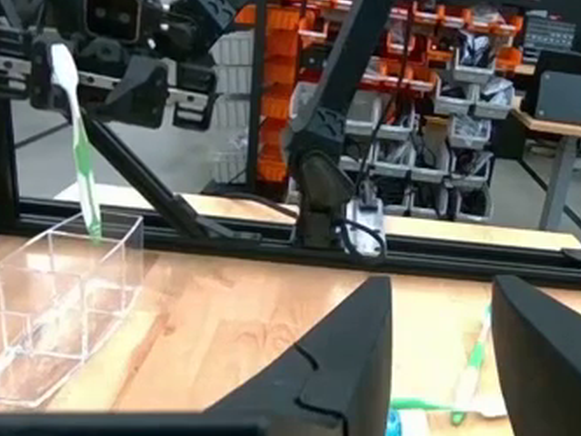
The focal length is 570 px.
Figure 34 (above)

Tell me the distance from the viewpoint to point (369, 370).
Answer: 0.07 m
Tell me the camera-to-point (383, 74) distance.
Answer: 2.21 m
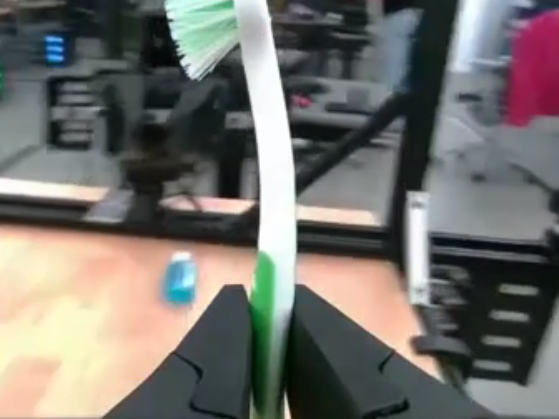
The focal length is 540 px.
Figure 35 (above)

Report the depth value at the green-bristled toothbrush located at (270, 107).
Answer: 0.10 m
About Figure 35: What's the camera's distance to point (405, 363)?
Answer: 0.07 m
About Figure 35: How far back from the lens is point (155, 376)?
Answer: 0.07 m
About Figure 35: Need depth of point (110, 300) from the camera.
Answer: 0.61 m
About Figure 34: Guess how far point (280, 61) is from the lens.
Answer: 2.56 m
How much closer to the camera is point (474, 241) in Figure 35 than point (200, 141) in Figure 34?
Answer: 2.90 m
